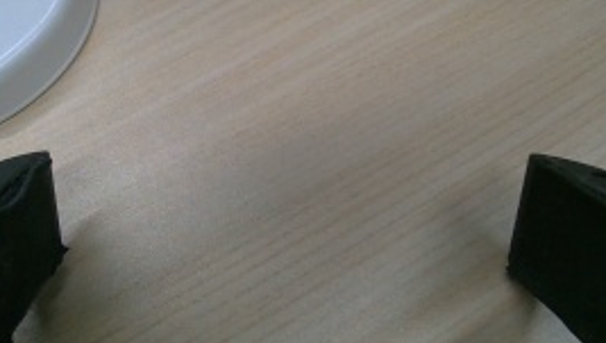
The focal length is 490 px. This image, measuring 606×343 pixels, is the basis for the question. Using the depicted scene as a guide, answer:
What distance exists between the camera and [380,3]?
0.429ft

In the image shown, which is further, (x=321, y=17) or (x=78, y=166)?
(x=321, y=17)

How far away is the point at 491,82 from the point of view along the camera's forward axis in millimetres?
124

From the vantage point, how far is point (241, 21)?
0.124 metres

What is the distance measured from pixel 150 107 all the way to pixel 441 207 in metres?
0.068

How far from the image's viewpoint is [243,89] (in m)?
0.115

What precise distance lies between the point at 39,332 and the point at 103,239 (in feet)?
0.068

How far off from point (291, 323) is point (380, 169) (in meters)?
0.038

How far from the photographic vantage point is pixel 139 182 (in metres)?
0.103

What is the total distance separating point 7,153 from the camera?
10.2cm

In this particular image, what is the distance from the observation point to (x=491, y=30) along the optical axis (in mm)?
131

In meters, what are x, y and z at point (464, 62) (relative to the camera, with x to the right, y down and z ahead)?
(0.039, -0.027, 0.125)

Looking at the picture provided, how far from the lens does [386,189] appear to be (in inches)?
4.32

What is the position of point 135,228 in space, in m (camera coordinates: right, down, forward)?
(-0.035, 0.012, 0.099)

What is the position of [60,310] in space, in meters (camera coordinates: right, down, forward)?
(-0.047, 0.027, 0.091)

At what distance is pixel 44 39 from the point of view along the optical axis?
102 millimetres

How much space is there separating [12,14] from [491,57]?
114mm

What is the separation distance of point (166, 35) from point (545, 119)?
3.65 inches

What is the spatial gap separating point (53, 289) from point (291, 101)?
6.5cm
